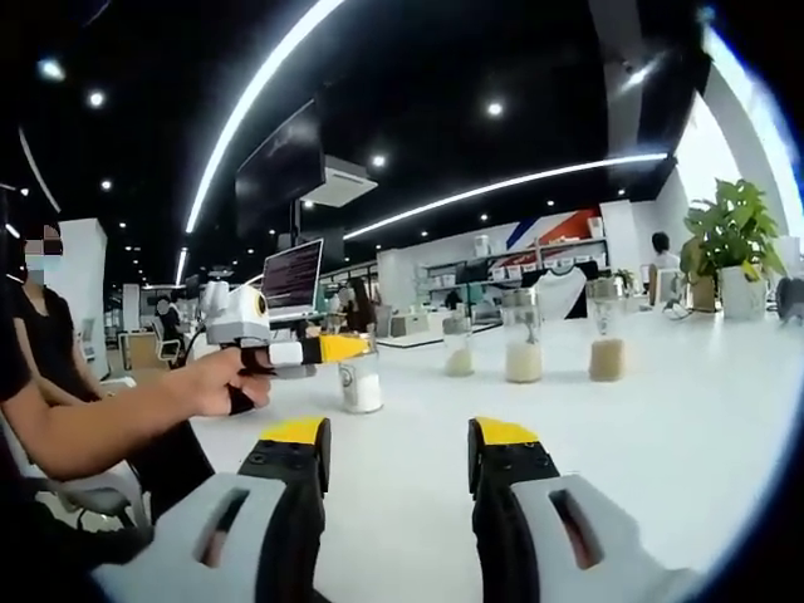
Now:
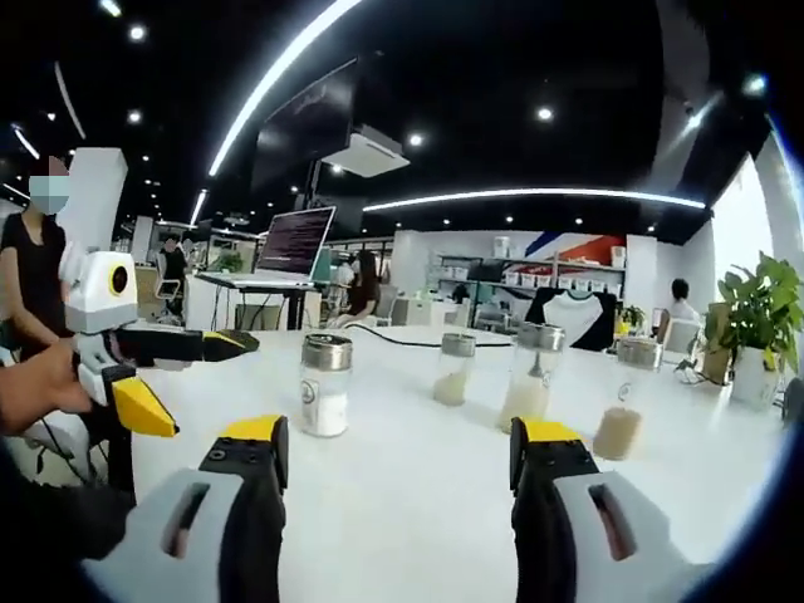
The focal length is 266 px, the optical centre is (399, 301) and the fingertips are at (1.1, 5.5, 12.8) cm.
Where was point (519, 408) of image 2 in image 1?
[518, 365]
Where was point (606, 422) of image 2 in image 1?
[594, 353]
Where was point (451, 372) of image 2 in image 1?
[457, 349]
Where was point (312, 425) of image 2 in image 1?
[352, 404]
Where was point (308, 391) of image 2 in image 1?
[346, 376]
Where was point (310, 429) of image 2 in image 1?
[352, 407]
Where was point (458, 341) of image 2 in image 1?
[456, 320]
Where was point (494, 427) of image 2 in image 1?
[502, 383]
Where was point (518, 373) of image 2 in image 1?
[512, 341]
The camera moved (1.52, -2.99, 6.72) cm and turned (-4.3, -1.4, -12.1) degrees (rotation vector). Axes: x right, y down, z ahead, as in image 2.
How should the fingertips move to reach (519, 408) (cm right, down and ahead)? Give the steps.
In image 1: (518, 365)
Lens distortion: too large to triangulate
Estimated depth ~ 24.0 cm
Right of the camera ~ 12.5 cm
Down from the camera ~ 11.3 cm
From the fingertips = (right, down, depth) - fingertips = (12.5, 11.3, 24.0) - (1.1, 5.5, 12.8) = (11.4, 5.8, 11.2) cm
Is that point where the fingertips would close? no
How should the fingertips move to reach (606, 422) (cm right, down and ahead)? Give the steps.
In image 1: (594, 353)
Lens distortion: too large to triangulate
Estimated depth ~ 18.7 cm
Right of the camera ~ 21.1 cm
Down from the camera ~ 12.4 cm
From the fingertips = (right, down, depth) - fingertips = (21.1, 12.4, 18.7) - (1.1, 5.5, 12.8) = (20.0, 6.9, 5.9) cm
Is that point where the fingertips would close? no
